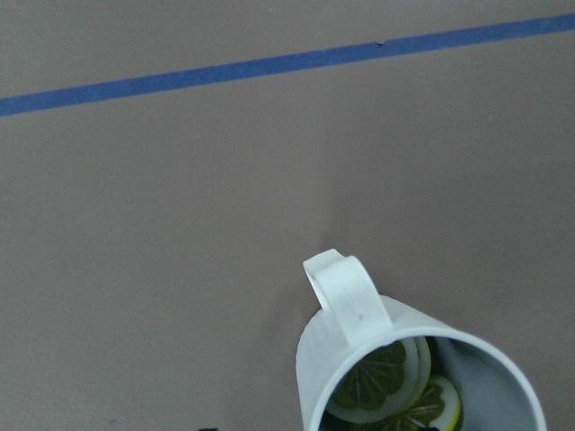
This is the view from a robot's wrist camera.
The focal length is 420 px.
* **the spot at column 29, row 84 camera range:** 233 mm
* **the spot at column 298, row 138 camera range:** 240 mm
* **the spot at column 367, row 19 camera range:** 244 mm
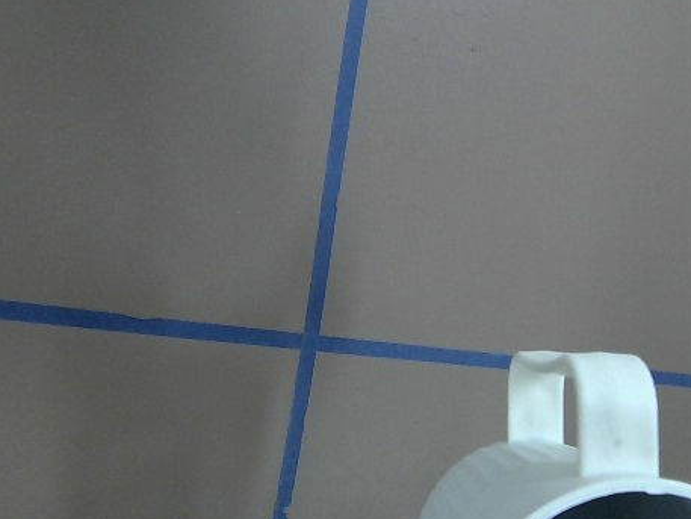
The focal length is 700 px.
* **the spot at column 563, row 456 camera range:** 183 mm
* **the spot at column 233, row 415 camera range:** 407 mm
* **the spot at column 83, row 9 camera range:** 364 mm
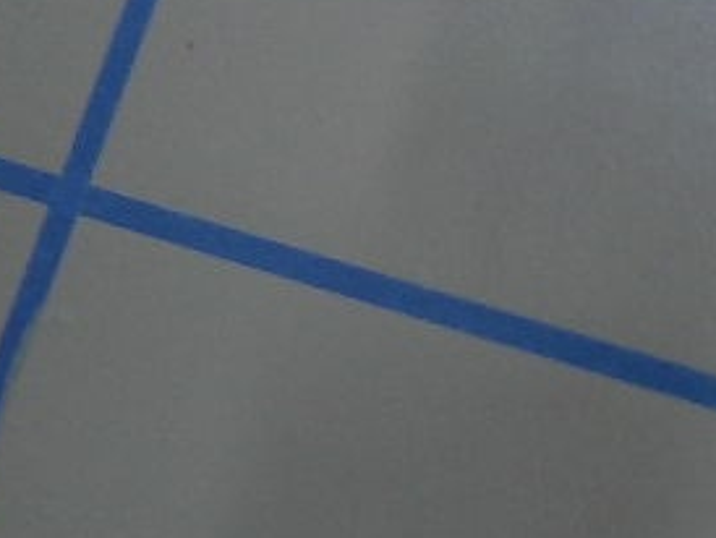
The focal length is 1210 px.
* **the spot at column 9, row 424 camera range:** 397 mm
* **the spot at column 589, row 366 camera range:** 361 mm
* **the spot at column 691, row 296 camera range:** 356 mm
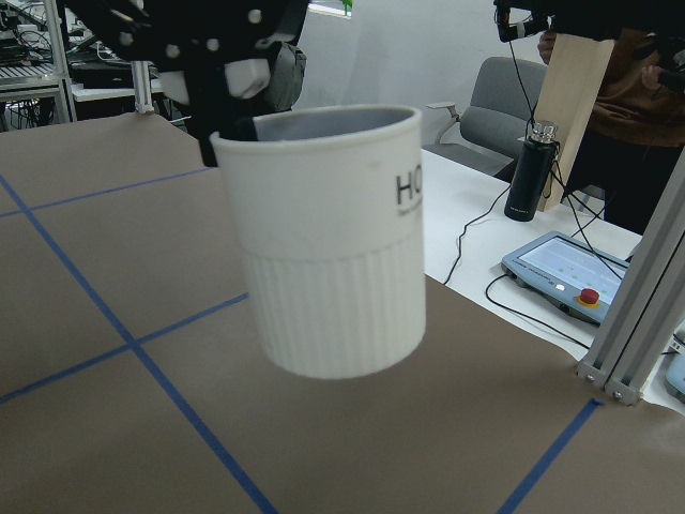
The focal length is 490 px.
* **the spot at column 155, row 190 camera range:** 916 mm
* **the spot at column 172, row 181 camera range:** 954 mm
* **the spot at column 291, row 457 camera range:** 465 mm
